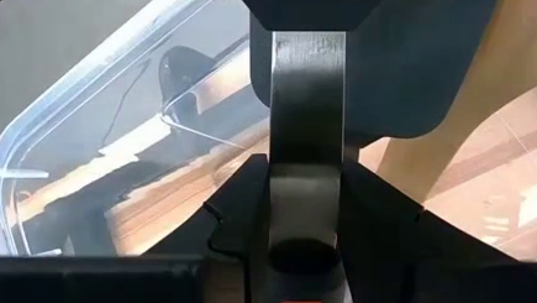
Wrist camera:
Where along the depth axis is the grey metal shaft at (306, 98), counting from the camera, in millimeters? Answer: 86 mm.
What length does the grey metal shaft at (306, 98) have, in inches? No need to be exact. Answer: 2 in.
